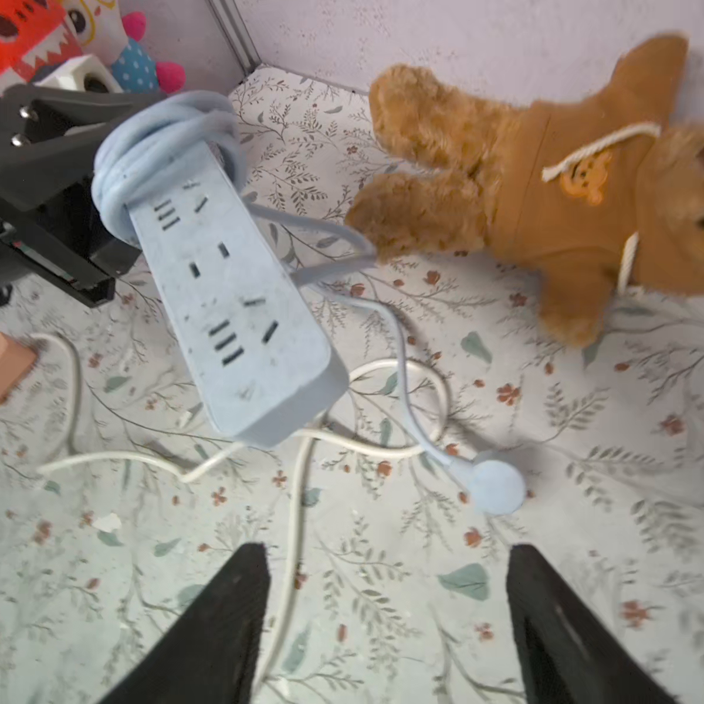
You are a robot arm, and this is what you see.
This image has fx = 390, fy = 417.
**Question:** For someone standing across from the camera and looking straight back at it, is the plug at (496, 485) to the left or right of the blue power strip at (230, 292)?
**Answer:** left

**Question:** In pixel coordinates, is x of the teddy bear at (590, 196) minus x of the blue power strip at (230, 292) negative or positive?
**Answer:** positive

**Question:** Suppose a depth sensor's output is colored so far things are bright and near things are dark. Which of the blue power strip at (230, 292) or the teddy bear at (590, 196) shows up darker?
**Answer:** the blue power strip

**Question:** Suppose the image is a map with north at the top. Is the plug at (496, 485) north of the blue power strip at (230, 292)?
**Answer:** no

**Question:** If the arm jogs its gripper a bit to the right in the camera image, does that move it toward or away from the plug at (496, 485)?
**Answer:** toward

